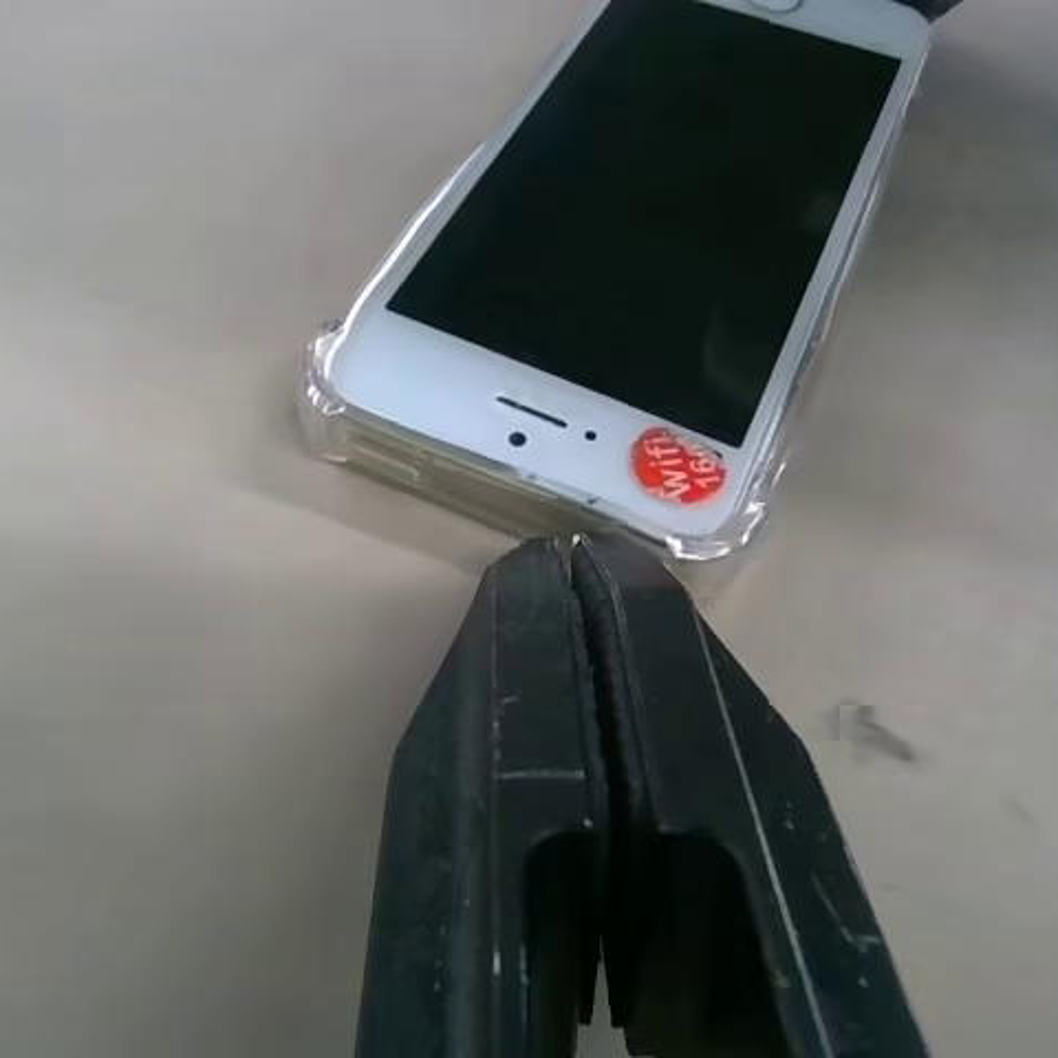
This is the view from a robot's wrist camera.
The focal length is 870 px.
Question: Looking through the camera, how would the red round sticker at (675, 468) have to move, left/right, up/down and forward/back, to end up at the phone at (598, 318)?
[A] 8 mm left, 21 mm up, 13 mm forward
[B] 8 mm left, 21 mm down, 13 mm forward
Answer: [A] 8 mm left, 21 mm up, 13 mm forward

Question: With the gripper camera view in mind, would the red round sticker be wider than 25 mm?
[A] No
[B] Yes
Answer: [A] No

